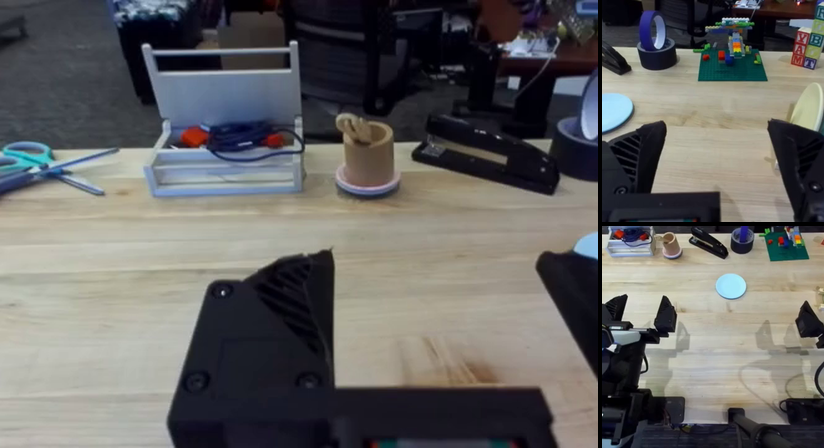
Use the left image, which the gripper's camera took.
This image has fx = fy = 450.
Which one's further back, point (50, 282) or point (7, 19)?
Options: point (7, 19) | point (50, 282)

point (7, 19)

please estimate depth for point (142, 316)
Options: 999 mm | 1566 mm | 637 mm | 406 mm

406 mm

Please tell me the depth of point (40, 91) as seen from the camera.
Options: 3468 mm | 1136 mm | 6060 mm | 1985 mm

3468 mm

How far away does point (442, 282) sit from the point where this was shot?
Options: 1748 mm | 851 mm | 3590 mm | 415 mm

415 mm

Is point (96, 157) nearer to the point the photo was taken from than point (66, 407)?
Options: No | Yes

No

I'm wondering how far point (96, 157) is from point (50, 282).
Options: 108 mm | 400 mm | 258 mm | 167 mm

258 mm

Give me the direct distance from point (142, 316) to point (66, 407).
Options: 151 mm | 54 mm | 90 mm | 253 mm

90 mm

